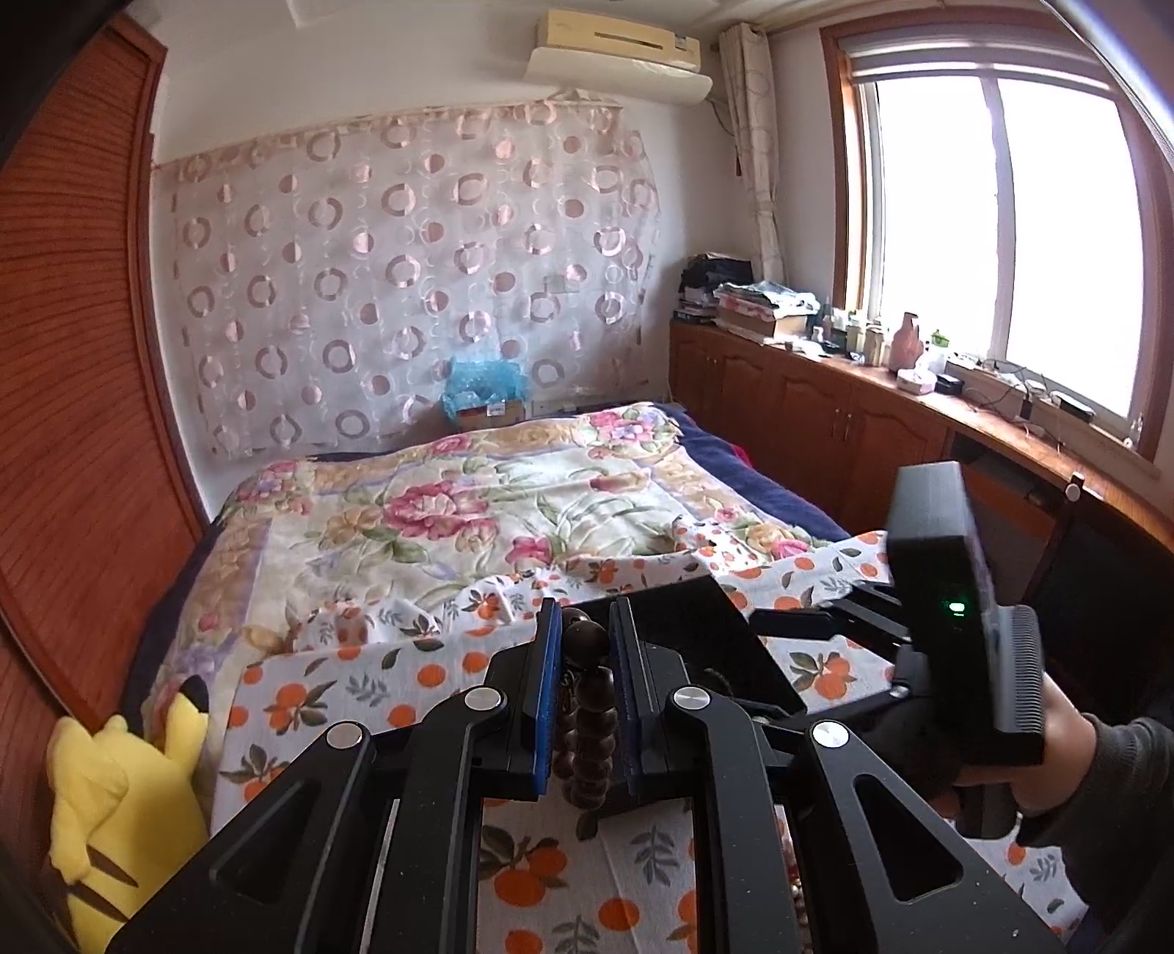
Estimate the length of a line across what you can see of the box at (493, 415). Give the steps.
Actual size ~ 29.5 cm
Endpoints: (457, 423), (526, 409)
Size in pixels = sqrt((526 - 457)**2 + (423 - 409)**2) = 70 px
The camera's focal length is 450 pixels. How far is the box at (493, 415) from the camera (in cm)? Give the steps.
Depth = focal length * actual size / size in pixels = 450 * 29.5 / 70 = 189.6 cm
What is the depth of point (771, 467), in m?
1.745
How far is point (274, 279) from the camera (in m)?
1.369
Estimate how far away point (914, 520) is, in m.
0.121
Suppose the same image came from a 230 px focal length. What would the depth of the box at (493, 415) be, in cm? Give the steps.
Depth = focal length * actual size / size in pixels = 230 * 29.5 / 70 = 96.9 cm
